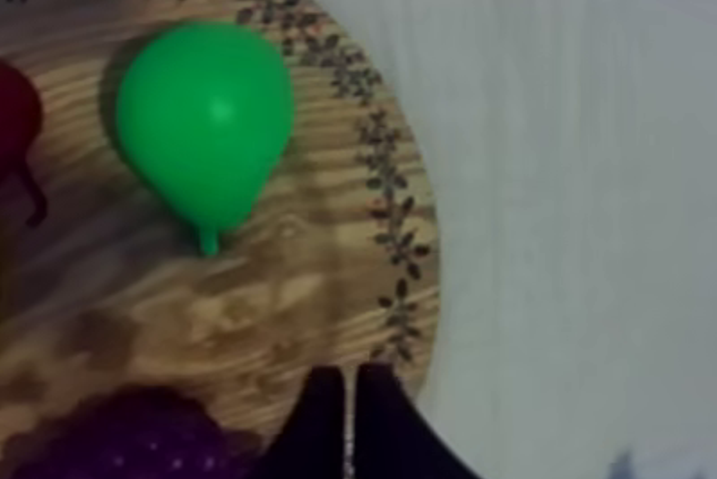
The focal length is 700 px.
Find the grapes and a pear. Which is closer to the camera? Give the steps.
Grapes: at (106, 472), depth ≈ 26.6 cm
Pear: at (207, 112), depth ≈ 24.0 cm
Comparison: 24.0 < 26.6
Closer to the camera: pear
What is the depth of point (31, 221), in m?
0.246
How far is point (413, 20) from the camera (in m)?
0.335
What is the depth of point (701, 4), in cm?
41.3
